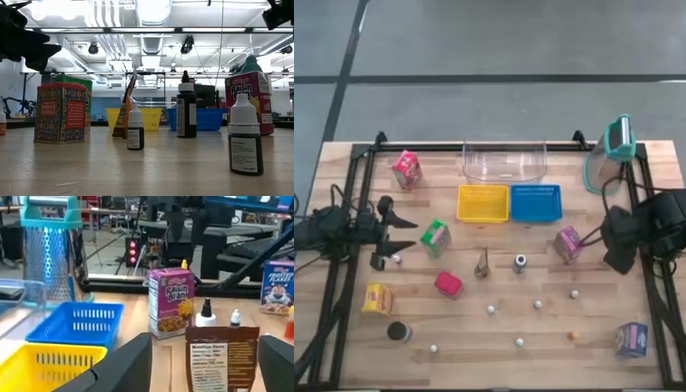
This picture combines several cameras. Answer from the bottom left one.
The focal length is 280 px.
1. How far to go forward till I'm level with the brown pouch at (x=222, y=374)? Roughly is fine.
Approx. 6 in
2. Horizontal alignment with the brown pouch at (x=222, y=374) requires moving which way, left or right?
Right
